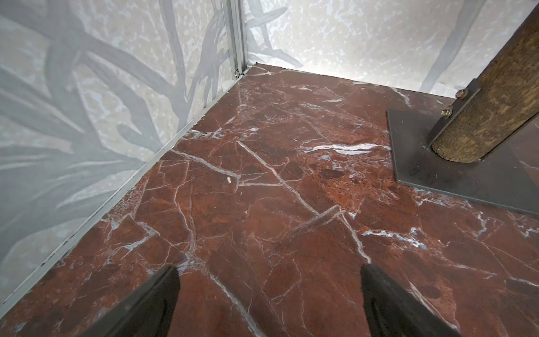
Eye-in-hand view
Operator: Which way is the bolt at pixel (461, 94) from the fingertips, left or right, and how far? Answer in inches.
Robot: Roughly 8.0 in to the right for the bolt at pixel (461, 94).
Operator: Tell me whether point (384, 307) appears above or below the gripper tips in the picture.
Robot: In the picture, point (384, 307) is below the gripper tips.
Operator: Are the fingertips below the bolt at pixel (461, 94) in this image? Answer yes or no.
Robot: Yes.
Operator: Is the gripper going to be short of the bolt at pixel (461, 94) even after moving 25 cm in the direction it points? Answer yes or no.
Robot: no
